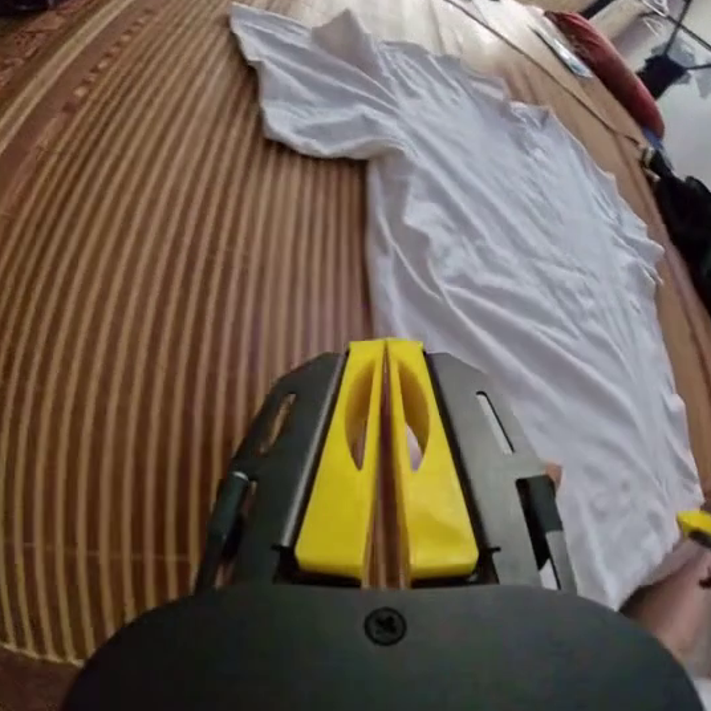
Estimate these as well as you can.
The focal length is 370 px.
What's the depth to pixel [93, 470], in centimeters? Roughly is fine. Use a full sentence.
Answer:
From the lens, pixel [93, 470] is about 31 centimeters away.
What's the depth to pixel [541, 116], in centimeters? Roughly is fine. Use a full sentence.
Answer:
From the lens, pixel [541, 116] is about 107 centimeters away.
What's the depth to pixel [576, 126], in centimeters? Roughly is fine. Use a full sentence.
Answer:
From the lens, pixel [576, 126] is about 129 centimeters away.
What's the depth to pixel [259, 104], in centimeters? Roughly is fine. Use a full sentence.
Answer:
From the lens, pixel [259, 104] is about 54 centimeters away.
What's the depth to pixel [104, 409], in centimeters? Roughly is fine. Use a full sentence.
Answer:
From the lens, pixel [104, 409] is about 33 centimeters away.
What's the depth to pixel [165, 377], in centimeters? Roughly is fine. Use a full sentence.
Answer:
From the lens, pixel [165, 377] is about 37 centimeters away.
